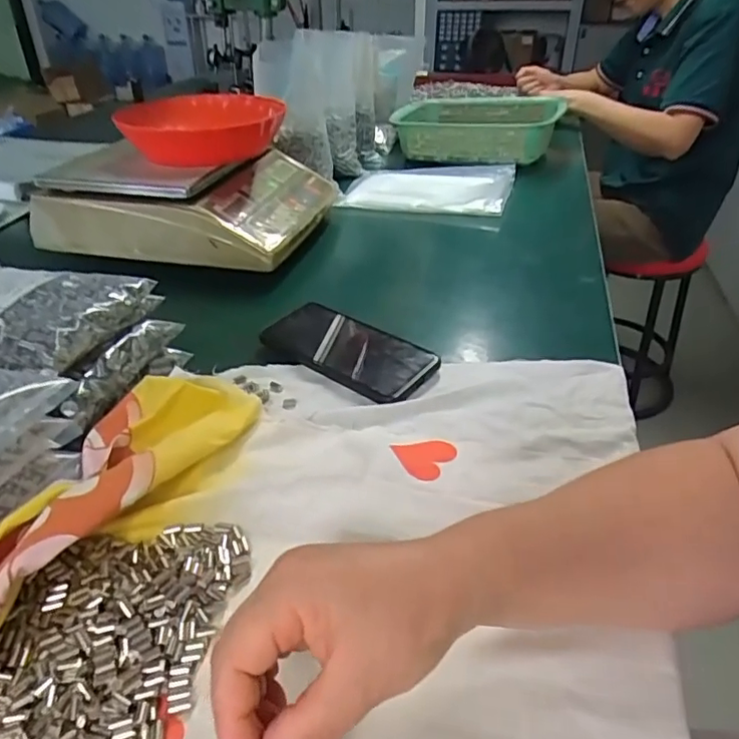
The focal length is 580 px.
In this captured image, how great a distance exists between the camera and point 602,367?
0.511m

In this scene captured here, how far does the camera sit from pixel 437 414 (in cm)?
46.4

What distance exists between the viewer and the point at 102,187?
25.31 inches

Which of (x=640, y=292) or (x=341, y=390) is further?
(x=640, y=292)

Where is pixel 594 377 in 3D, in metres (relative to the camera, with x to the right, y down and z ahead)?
(0.191, 0.007, 0.501)

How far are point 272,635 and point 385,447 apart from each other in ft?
0.723

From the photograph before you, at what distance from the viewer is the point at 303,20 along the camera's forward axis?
5.534 feet

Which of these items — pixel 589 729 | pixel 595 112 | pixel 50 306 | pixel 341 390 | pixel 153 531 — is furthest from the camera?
pixel 595 112

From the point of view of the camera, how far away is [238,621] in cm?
22.4

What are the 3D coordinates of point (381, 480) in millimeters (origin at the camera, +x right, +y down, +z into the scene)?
(8, 77, 406)

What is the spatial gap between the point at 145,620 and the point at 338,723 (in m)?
0.149

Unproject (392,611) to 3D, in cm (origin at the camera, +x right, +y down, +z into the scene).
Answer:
(0.9, 9.5, 23.1)

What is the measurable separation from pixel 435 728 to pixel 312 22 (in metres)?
1.919

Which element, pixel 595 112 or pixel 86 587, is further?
pixel 595 112

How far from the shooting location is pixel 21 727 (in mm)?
275

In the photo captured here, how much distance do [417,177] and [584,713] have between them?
0.809 m

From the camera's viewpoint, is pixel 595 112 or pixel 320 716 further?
pixel 595 112

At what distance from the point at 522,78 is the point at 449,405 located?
3.622 feet

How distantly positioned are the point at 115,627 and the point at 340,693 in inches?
6.20

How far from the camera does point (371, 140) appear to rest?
1.092 m

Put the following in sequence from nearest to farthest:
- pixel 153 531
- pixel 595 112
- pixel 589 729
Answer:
pixel 589 729 < pixel 153 531 < pixel 595 112

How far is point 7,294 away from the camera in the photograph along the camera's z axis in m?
0.422

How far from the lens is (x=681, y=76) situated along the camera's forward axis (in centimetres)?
107.2
